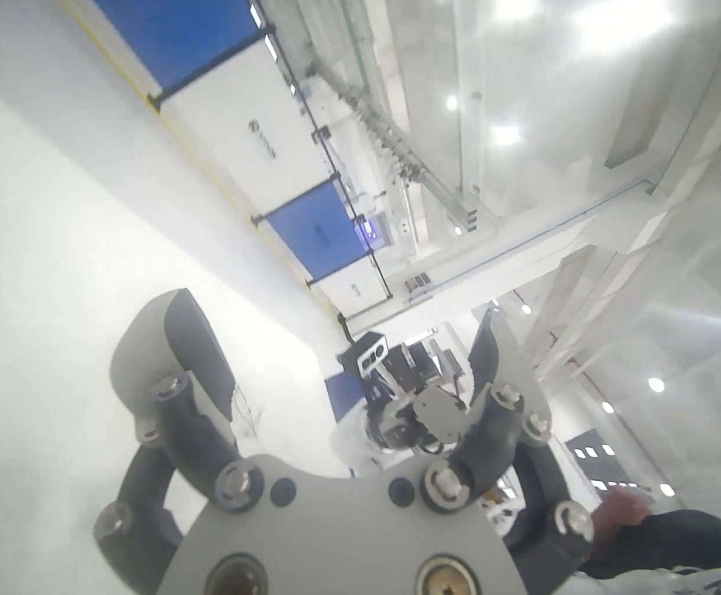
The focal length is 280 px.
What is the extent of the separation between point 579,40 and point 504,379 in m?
5.120

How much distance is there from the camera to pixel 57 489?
0.657 ft

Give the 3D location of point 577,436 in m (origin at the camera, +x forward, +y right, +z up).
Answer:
(5.759, 4.533, -2.905)

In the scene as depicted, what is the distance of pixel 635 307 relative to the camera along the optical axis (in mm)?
4526

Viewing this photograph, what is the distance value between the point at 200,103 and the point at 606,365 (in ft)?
24.775

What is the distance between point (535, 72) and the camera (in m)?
3.667

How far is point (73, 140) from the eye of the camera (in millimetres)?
1219

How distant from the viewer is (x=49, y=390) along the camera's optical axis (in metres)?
0.230

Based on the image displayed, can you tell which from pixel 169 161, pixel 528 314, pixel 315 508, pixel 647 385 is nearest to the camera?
pixel 315 508

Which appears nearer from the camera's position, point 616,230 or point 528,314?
point 616,230

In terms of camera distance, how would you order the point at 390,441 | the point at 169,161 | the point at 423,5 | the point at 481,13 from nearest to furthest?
1. the point at 390,441
2. the point at 169,161
3. the point at 481,13
4. the point at 423,5

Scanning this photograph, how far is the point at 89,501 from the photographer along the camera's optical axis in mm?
219

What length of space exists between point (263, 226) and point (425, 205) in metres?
3.807

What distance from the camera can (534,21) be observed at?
3.212 meters

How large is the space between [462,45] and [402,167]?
7.935 ft

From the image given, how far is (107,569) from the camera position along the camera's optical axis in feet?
0.670

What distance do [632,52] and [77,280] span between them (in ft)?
17.729

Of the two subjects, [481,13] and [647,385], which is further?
[647,385]

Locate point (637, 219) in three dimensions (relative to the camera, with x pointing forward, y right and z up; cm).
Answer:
(389.9, 397.1, 111.5)

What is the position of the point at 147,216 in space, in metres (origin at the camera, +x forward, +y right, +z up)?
(1.542, -1.248, 0.475)

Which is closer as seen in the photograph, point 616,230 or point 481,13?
point 481,13

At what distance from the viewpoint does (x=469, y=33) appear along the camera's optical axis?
11.826ft

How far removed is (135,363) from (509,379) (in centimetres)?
11.2
